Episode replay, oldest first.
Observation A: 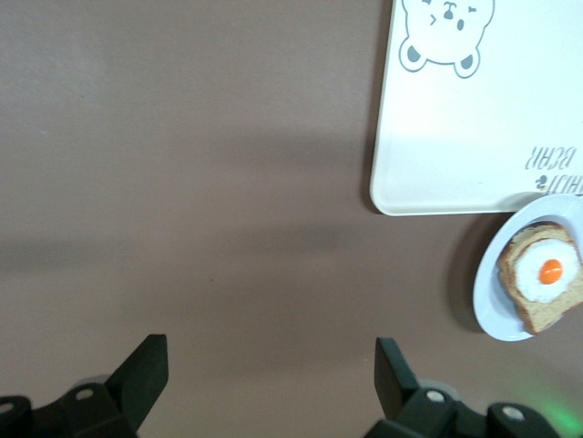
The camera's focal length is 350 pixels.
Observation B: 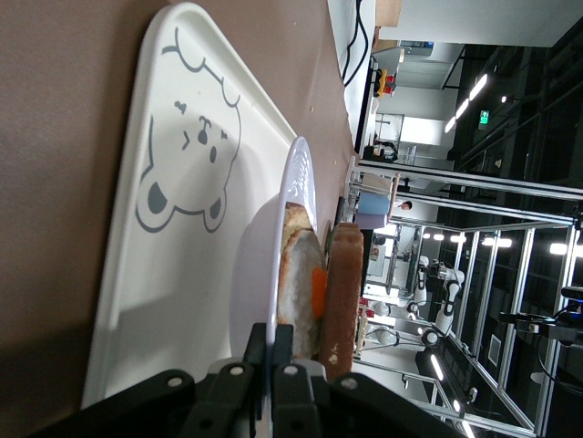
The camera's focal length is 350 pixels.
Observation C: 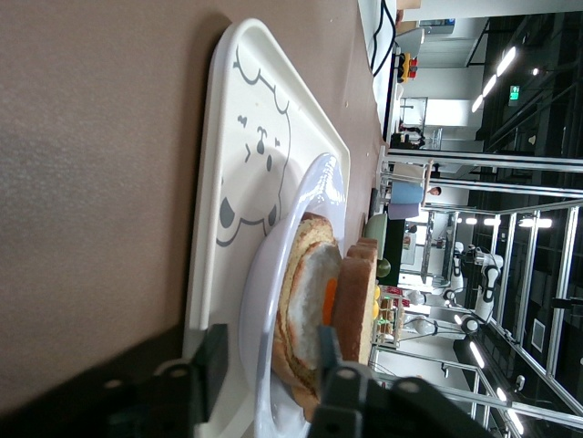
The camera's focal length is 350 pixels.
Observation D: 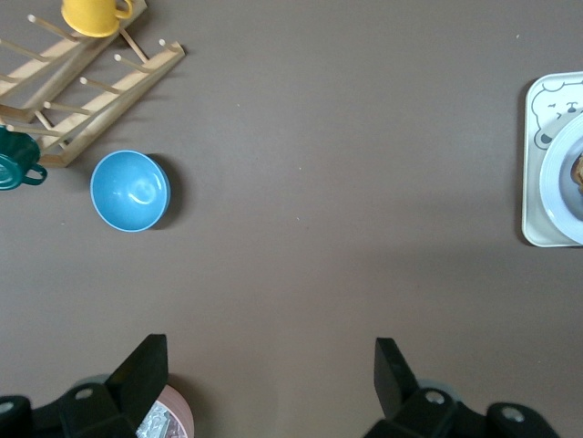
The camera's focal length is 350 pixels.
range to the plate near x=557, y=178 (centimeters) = 55.6
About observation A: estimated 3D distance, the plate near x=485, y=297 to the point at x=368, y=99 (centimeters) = 30.5
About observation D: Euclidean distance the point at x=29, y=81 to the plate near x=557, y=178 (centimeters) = 84.8
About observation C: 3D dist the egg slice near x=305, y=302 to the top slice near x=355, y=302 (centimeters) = 3.1
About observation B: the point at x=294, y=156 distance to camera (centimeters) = 21.5
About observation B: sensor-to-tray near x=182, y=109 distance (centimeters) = 18.8
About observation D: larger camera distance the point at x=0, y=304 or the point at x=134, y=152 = point at x=0, y=304
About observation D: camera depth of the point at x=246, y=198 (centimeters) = 61.6
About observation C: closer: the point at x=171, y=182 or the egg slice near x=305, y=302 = point at x=171, y=182
